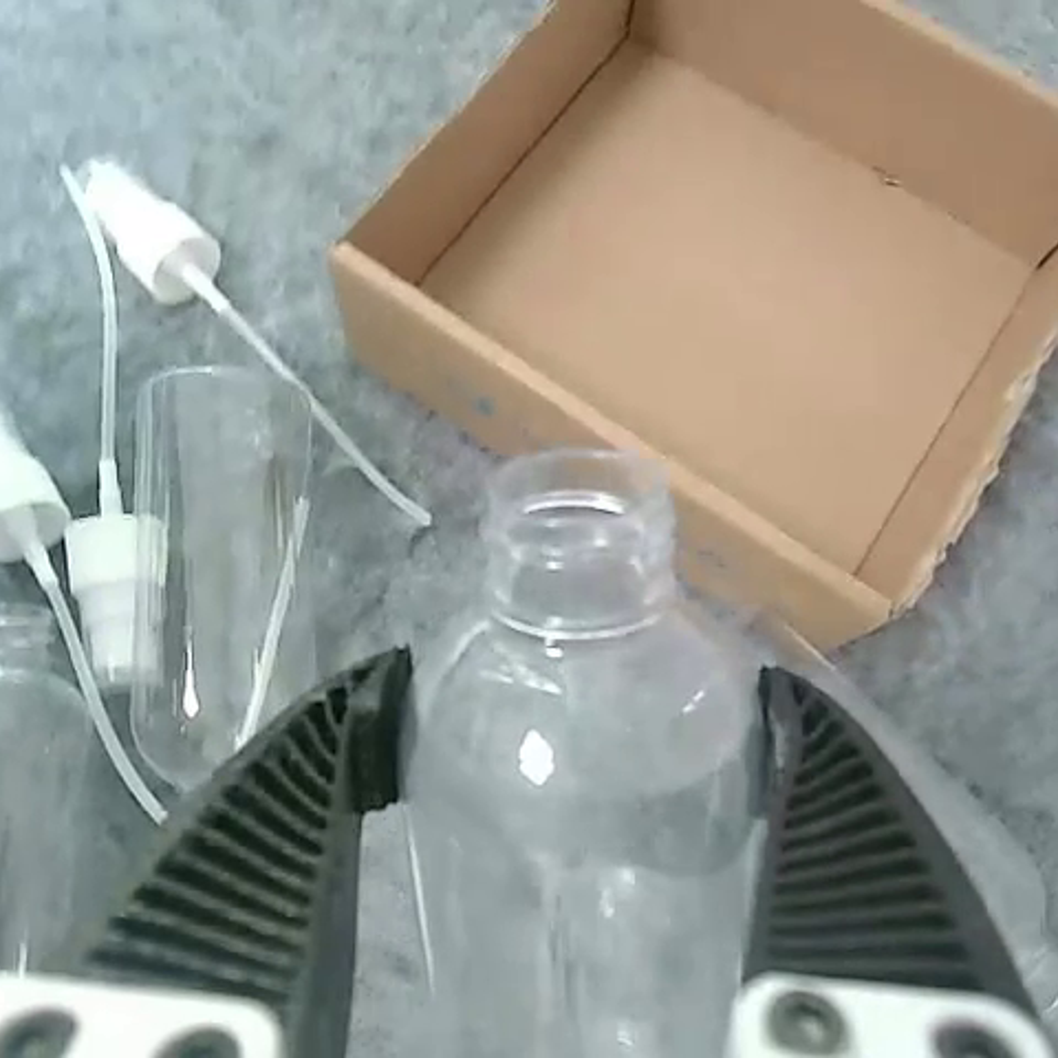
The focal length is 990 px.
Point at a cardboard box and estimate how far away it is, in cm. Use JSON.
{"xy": [774, 285], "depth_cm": 31.5}
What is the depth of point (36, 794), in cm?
24.6
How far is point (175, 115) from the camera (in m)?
0.331
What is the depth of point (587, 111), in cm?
33.3
